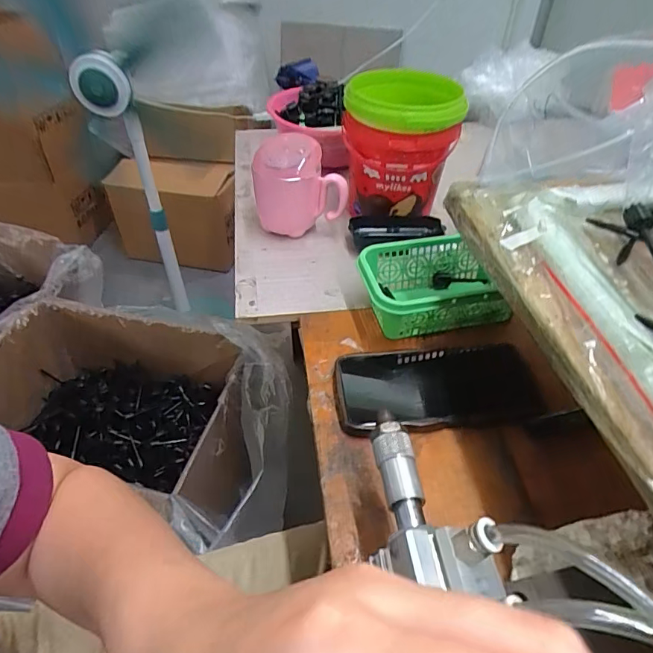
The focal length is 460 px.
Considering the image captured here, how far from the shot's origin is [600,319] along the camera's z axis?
0.795 feet

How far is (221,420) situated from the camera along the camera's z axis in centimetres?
69.9

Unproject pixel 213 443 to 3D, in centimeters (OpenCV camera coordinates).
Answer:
(-17.2, 17.8, 69.7)

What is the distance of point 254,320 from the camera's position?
46.9 centimetres

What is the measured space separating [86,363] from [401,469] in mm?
879

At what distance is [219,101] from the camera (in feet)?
5.01

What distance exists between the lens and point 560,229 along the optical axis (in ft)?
0.99

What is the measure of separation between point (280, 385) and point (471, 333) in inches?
13.77

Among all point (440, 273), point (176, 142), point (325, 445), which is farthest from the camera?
point (176, 142)

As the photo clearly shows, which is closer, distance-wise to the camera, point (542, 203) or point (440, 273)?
point (542, 203)

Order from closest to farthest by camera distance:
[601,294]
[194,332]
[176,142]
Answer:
[601,294] → [194,332] → [176,142]

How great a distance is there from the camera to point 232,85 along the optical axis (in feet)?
4.74

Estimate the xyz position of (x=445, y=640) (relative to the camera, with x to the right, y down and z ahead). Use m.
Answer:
(0.025, 0.066, 0.095)

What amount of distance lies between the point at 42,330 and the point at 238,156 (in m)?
0.51

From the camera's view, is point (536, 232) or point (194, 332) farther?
point (194, 332)

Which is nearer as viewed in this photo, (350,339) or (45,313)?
(350,339)

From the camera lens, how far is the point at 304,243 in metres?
0.55

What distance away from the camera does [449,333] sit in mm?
442

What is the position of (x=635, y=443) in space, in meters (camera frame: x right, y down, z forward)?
(0.136, 0.052, 0.200)

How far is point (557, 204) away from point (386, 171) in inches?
9.25

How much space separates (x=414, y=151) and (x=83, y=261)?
2.760 feet

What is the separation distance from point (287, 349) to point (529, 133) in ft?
3.47

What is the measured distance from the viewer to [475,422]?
0.36 metres
